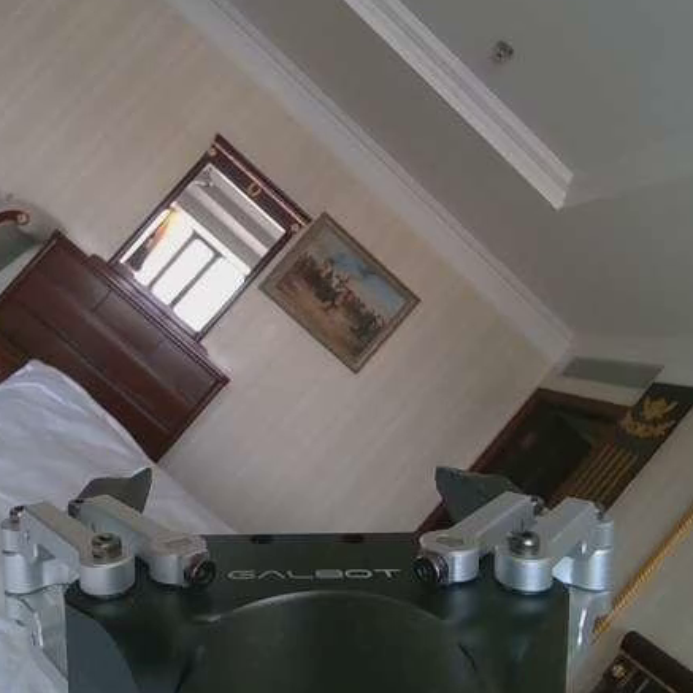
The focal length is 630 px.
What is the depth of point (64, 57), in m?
3.52
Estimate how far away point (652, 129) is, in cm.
230.4
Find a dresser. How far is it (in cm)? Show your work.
Pixel: (73, 313)
Opposite edges: (19, 275), (199, 413)
Span in pixels = √((199 - 19)² + (413 - 275)²) = 227 px
Physical span ≈ 114.0 cm
Distance from the camera = focal length × physical span / span in pixels = 630 × 114.0 / 227 = 316.4 cm
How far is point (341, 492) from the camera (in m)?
3.83
